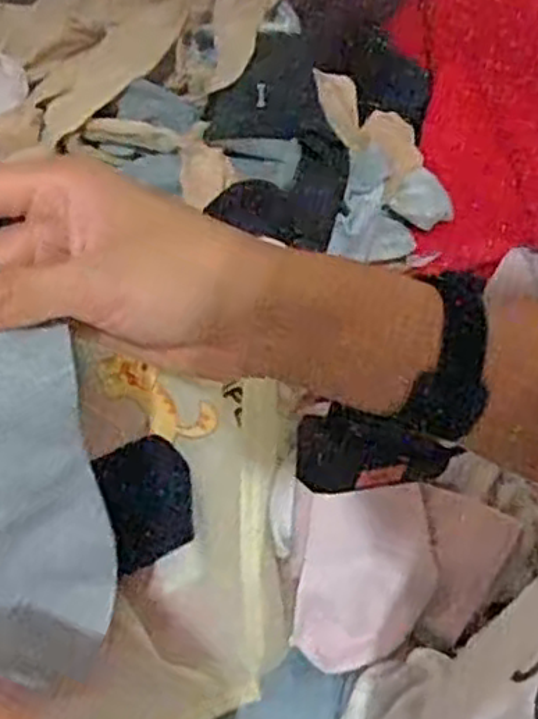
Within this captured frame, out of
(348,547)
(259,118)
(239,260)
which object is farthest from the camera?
(259,118)

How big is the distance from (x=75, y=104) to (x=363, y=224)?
235 millimetres

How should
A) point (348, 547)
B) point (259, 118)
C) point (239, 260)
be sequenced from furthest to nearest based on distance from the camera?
point (259, 118) → point (348, 547) → point (239, 260)

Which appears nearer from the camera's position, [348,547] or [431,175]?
[348,547]

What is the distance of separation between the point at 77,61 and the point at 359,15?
8.88 inches

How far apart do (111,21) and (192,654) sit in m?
0.45

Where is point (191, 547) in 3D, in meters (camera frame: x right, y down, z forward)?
(-0.048, 0.114, 0.541)

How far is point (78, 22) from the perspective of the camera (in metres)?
0.65

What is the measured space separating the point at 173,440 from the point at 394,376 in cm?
22.5

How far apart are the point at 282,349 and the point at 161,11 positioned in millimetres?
398

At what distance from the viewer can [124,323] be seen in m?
0.32

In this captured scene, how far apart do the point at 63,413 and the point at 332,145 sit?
0.35m

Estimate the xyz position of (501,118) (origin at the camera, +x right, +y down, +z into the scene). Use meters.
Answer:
(0.163, -0.170, 0.613)

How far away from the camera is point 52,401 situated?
1.090 feet

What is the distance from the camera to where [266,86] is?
0.63 m

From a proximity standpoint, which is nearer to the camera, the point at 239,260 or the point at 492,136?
the point at 239,260

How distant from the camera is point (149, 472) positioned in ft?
1.83

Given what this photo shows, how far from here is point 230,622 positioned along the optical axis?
519 mm

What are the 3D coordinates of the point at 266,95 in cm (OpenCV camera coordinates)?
(-0.2, -19.3, 62.4)

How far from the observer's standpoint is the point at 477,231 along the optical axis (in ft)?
2.13

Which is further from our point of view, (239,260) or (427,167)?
(427,167)

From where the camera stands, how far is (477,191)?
0.63 metres

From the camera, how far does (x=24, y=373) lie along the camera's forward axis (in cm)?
32.2
